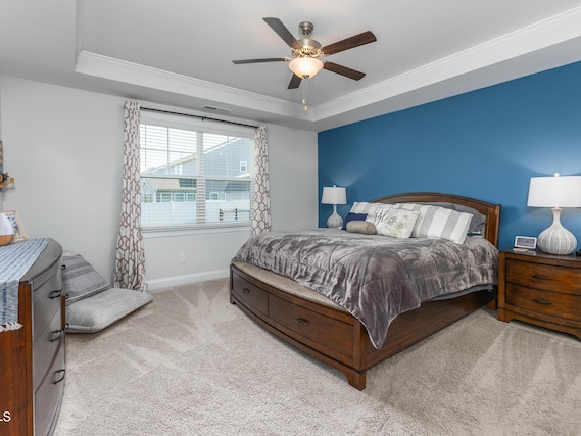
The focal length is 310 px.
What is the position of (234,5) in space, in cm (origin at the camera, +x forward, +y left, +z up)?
(231, 42, 159)

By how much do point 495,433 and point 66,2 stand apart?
11.4 ft

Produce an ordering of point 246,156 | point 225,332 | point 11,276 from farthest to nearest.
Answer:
1. point 246,156
2. point 225,332
3. point 11,276

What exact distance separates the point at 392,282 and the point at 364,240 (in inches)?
32.3

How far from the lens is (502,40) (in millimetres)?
2627

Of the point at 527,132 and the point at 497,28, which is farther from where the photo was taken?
the point at 527,132

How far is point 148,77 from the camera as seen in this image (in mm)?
3403

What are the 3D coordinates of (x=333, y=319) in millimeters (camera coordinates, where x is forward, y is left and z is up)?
(1936, -275, -643)

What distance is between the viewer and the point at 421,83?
3.29 meters

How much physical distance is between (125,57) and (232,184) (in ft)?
6.72

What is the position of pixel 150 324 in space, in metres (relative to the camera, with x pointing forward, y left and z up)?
(2.82, 1.25, -0.96)

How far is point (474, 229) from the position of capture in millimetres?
3104

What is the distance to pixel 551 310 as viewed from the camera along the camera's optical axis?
2.42m

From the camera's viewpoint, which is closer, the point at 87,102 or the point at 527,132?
the point at 527,132

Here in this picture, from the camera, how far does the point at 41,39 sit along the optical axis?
2.49 meters

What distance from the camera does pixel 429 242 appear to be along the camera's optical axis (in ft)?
8.40

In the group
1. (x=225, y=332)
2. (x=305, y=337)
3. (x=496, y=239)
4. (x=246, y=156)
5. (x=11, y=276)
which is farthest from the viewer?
(x=246, y=156)

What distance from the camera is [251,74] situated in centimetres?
349

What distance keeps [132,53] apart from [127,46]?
0.47 feet

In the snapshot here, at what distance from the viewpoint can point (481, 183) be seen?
3.36 m

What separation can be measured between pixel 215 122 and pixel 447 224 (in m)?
3.31

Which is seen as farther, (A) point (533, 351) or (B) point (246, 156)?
(B) point (246, 156)

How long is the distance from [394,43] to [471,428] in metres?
2.95
